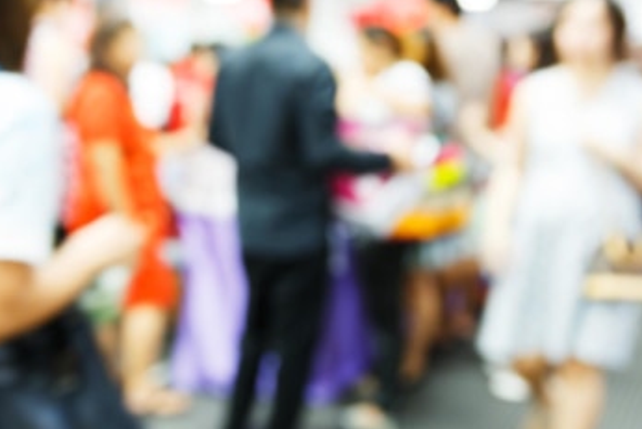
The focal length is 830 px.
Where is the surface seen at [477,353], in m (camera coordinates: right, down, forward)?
(0.79, 0.70, 4.20)

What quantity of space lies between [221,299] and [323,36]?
5681mm

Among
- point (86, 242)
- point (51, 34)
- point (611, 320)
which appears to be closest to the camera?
point (86, 242)

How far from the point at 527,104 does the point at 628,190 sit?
1.25ft

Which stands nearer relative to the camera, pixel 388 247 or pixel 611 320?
pixel 611 320

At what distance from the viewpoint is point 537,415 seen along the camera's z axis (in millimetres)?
3088

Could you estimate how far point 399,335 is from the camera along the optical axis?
3.39 metres

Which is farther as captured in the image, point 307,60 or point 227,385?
point 227,385

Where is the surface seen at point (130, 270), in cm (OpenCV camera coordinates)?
(-72, 21, 315)

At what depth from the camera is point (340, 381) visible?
3.55 meters

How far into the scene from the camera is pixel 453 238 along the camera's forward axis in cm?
373

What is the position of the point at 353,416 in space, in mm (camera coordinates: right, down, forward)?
(131, 810, 3356)

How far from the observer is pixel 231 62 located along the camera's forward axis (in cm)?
265

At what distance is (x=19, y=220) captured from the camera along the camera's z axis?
3.34 ft

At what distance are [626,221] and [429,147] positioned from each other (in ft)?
3.14

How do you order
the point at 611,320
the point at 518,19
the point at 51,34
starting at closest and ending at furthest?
1. the point at 611,320
2. the point at 51,34
3. the point at 518,19

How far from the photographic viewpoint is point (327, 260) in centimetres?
274

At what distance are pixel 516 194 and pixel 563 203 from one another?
0.17 metres

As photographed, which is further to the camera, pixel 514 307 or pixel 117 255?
pixel 514 307

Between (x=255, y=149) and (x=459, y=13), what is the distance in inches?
66.9

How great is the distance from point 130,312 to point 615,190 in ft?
6.32

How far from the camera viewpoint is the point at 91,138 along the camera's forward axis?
2.88 meters

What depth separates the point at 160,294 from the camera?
3.32m
